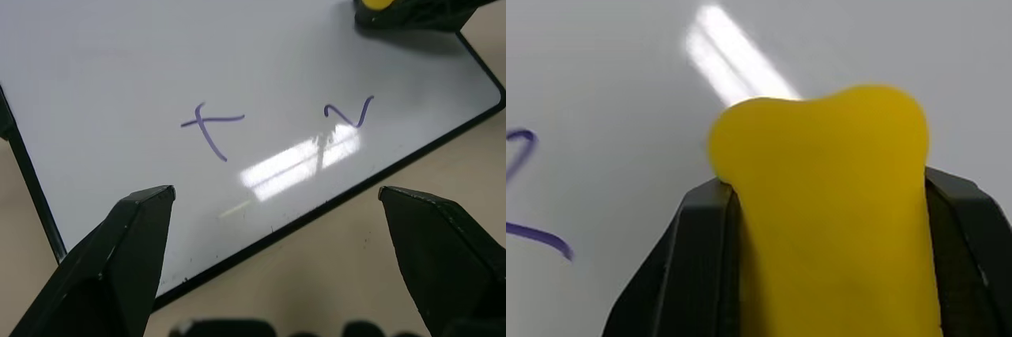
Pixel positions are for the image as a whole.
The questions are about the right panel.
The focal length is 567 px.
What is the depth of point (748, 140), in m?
0.094
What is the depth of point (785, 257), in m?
0.085
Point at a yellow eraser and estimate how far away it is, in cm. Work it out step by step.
Location: (821, 143)
Endpoints: (756, 300), (935, 280)
Size in pixels = sqrt((935 - 756)^2 + (300 - 280)^2) = 180 px
Real size ≈ 2.7 cm
Distance = focal length * real size / size in pixels = 567 * 2.7 / 180 = 8.5 cm
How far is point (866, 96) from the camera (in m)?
0.095
